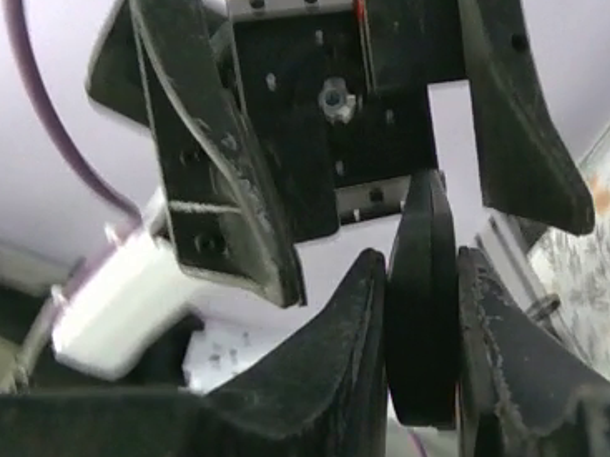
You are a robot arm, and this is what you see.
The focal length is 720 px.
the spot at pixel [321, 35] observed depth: 0.27 meters
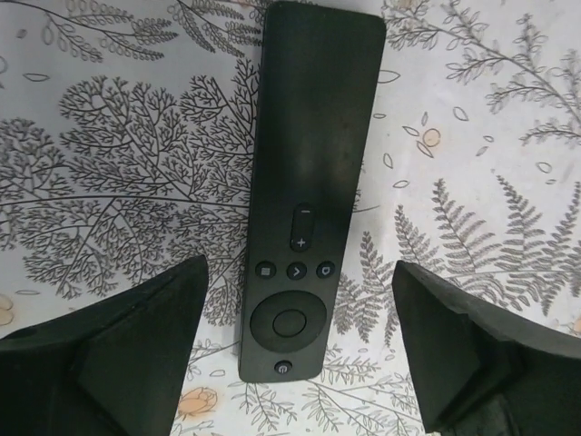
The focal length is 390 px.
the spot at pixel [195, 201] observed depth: 0.15 meters
